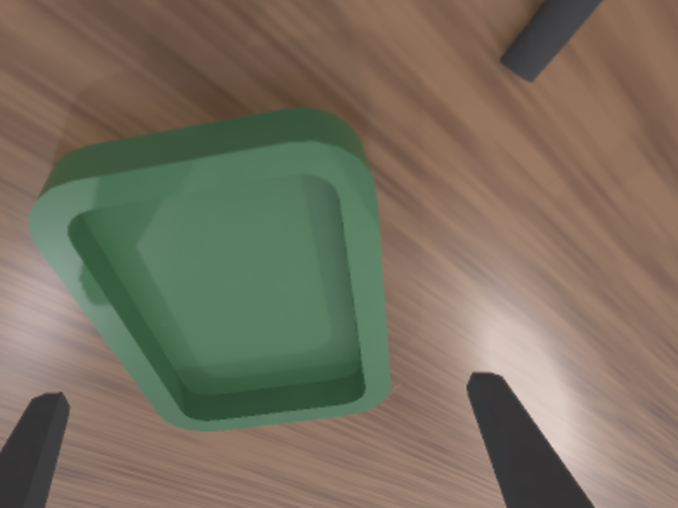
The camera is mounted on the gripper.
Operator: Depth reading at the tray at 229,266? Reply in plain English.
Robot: Relative to the camera, the tray at 229,266 sits at a depth of 4.4 in.
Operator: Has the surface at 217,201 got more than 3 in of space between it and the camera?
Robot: yes
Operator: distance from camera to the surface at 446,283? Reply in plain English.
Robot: The camera is separated from the surface at 446,283 by 5.2 in.
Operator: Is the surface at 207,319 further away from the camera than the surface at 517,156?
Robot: yes
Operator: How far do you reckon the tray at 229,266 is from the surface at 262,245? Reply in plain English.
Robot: Measured point to point, the tray at 229,266 and the surface at 262,245 are 0.4 in apart.
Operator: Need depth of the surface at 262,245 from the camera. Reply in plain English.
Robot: The distance between the lens and the surface at 262,245 is 4.3 in.
